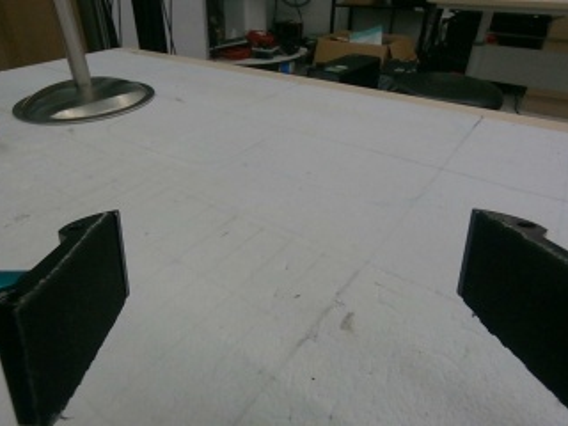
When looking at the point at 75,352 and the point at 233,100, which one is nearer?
the point at 75,352

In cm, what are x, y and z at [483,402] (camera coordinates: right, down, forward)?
(6.9, 6.6, 13.9)

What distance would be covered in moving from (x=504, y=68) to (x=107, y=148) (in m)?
1.90

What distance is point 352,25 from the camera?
3372 millimetres

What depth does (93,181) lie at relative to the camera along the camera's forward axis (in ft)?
0.85

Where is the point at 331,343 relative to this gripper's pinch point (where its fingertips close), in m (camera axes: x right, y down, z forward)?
(0.019, 0.046, 0.044)

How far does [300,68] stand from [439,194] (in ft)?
10.39

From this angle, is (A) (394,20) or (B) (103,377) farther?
(A) (394,20)

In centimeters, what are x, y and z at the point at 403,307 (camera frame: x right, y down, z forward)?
(5.2, 4.2, 17.4)

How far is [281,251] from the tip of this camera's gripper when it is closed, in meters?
0.09

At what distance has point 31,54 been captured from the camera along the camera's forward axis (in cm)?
163.8

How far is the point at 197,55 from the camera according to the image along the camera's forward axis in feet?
8.71

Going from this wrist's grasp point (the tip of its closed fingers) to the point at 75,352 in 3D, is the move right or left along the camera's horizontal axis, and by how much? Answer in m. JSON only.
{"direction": "left", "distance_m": 0.039}

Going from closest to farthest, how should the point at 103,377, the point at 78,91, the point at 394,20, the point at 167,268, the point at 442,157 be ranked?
the point at 103,377 < the point at 167,268 < the point at 442,157 < the point at 78,91 < the point at 394,20

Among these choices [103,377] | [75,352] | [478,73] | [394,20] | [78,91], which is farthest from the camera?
[394,20]

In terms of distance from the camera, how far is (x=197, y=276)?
0.610 feet

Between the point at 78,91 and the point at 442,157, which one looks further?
the point at 78,91

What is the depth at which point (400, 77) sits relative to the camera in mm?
1253

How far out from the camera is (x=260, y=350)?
15.3cm

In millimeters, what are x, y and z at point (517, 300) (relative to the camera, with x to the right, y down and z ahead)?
(49, 18, 85)

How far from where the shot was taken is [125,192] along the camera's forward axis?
249mm

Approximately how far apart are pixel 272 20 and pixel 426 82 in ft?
9.04

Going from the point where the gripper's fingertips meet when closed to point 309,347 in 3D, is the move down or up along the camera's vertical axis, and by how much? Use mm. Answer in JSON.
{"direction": "down", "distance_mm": 47}

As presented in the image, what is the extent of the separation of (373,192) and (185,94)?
0.882ft

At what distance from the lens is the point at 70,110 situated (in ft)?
1.20

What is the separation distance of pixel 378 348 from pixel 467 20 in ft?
10.26

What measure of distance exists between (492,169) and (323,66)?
1587 mm
